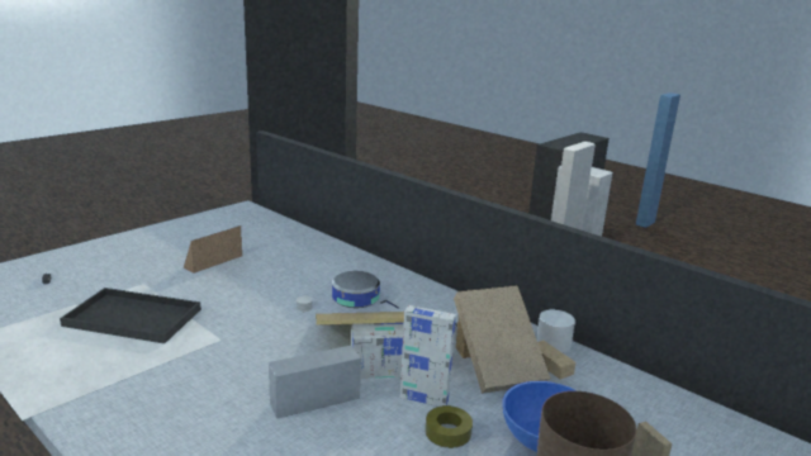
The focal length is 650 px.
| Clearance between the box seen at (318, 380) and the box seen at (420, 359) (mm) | 55 millimeters |
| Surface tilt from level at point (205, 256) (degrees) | 90° |
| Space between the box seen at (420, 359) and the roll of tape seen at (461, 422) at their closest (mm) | 18 millimeters |
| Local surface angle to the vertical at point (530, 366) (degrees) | 56° |
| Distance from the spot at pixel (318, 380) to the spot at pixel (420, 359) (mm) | 135 millimeters |
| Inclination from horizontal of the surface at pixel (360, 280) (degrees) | 0° |
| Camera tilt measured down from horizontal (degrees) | 22° |
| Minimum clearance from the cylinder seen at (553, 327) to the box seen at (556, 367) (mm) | 8 millimeters |
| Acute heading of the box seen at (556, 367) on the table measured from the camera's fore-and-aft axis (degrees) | 33° |
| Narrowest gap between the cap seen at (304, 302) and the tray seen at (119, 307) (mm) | 157 millimeters |
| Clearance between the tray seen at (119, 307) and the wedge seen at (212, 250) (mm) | 123 millimeters |
